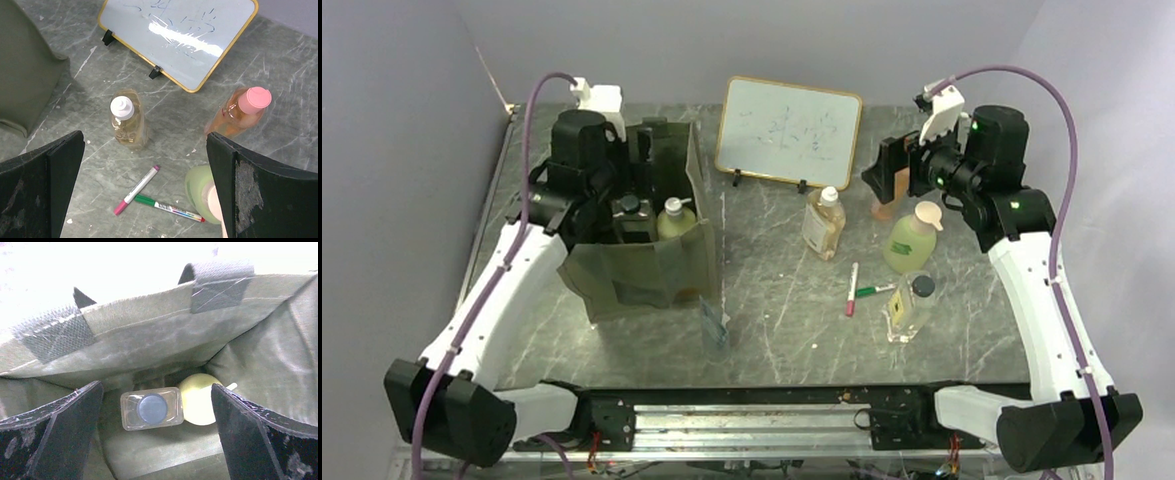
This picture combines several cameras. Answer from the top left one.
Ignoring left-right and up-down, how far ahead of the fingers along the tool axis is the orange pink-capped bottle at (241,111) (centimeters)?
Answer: 9.7 cm
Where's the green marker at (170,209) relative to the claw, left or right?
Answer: Right
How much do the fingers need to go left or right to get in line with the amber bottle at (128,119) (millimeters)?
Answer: 33 mm left
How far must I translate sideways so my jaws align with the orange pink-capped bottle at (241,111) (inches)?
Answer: 4.9 in right
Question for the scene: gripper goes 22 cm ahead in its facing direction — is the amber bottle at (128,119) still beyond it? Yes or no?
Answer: No
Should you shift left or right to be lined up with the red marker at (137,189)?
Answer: Left
